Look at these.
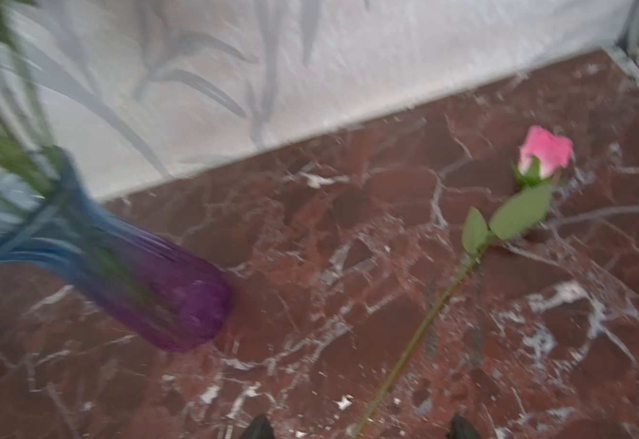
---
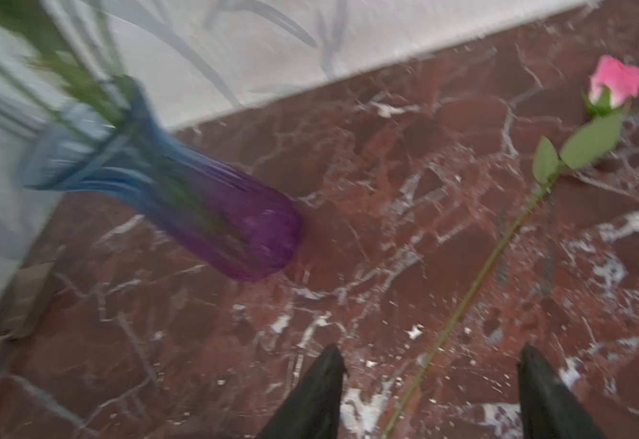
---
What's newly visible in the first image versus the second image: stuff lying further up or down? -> up
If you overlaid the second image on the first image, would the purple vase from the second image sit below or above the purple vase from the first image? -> above
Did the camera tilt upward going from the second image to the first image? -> yes
